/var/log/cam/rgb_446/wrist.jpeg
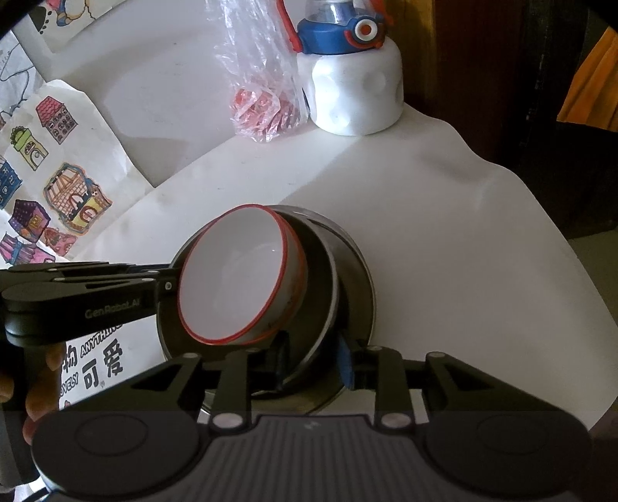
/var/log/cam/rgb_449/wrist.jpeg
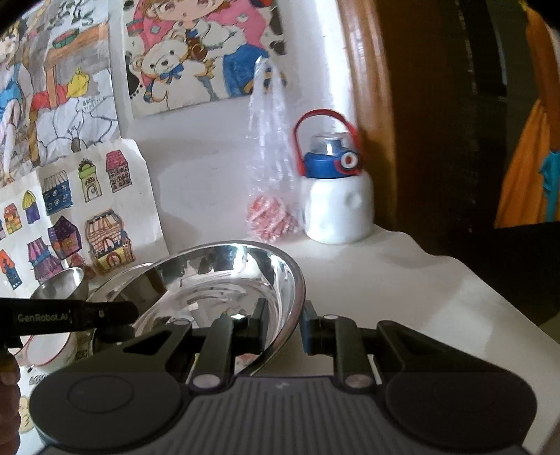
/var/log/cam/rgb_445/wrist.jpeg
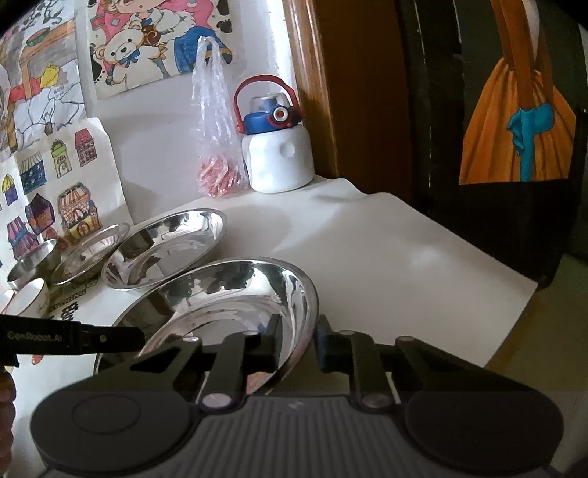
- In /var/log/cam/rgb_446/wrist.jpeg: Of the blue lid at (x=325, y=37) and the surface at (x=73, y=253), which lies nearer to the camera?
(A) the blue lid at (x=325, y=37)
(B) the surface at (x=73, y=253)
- A
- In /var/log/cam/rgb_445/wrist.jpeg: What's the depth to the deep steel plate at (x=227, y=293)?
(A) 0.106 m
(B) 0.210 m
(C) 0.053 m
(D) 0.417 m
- B
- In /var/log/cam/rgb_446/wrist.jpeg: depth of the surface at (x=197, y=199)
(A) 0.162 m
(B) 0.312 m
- B
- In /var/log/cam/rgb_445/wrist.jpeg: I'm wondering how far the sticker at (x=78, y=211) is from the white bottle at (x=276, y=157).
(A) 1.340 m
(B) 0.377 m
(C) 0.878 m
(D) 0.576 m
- B
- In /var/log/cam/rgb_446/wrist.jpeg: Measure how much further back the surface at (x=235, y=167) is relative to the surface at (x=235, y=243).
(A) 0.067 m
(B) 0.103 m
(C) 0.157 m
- C
